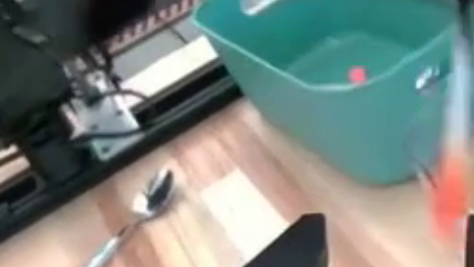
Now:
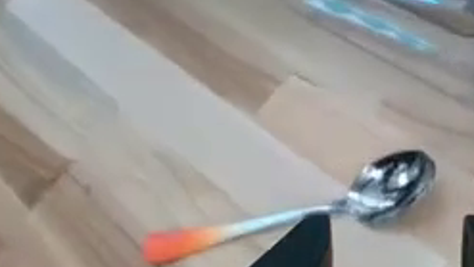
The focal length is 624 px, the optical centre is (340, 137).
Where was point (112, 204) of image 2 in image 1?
out of view
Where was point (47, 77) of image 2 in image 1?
out of view
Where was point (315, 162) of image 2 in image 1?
out of view
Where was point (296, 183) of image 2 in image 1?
out of view
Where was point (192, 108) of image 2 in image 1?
out of view
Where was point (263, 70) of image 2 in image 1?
out of view
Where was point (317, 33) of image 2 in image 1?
out of view
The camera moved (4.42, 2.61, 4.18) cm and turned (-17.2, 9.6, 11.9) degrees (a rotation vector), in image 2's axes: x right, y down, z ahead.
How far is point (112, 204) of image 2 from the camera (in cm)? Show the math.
Match in image 1: out of view, so can't triangulate
Depth by eye ≈ 37.7 cm
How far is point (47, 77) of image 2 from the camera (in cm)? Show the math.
Match in image 1: out of view, so can't triangulate
Depth by eye ≈ 44.8 cm
